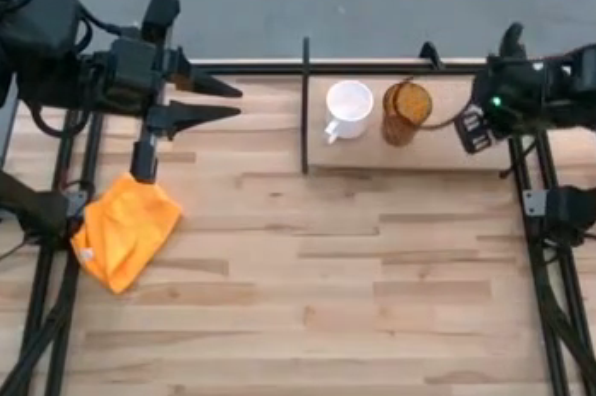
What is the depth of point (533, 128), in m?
0.71
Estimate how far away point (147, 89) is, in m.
0.47
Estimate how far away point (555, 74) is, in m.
0.63
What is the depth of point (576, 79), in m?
0.61
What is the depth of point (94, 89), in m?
0.51
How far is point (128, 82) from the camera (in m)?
0.46
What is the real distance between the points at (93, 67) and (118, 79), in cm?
6.9
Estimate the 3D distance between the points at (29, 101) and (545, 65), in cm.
56.9
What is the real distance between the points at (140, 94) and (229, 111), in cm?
9.9
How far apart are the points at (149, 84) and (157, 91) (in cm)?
7.3
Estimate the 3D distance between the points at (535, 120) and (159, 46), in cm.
46.6
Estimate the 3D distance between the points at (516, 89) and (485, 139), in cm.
12.7
